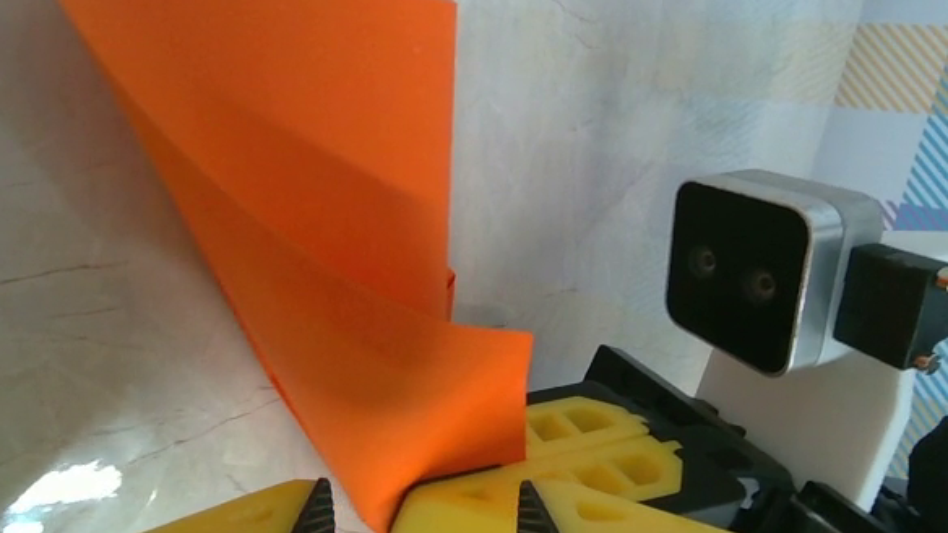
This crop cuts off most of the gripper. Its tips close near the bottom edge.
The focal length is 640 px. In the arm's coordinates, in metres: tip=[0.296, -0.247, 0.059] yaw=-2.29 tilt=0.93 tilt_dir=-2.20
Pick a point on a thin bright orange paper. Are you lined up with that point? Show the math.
Thin bright orange paper: pixel (289, 106)
Where the gripper would land if lowered straight down: (241, 416)
Error right in the image ≈ 0.013 m
Error up in the image ≈ 0.053 m
Image right, in the arm's axes = (cos(yaw), sin(yaw)) = (cos(-2.29), sin(-2.29)) = (-0.659, -0.752)
Image up, in the arm's axes = (-sin(yaw), cos(yaw)) = (0.752, -0.659)
Move = error right × image right + error up × image up = 0.013 × (-0.659, -0.752) + 0.053 × (0.752, -0.659) = (0.031, -0.045) m
New position = tip + move = (0.296, -0.247) + (0.031, -0.045) = (0.327, -0.292) m
Length of the move = √(0.031² + (-0.045)²) = 0.055 m
Lined up (within 0.02 m)? 0.055 ≥ 0.02, so no
